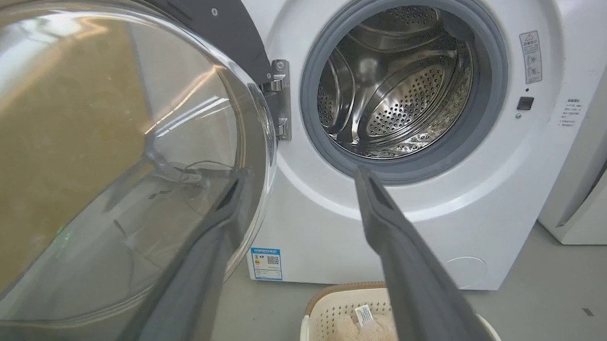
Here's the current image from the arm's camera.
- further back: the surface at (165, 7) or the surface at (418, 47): The surface at (418, 47)
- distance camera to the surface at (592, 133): 62 centimetres
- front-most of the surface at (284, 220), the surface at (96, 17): The surface at (96, 17)
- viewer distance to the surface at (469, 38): 39 centimetres
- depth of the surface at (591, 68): 35 centimetres
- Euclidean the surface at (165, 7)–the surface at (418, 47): 69 centimetres
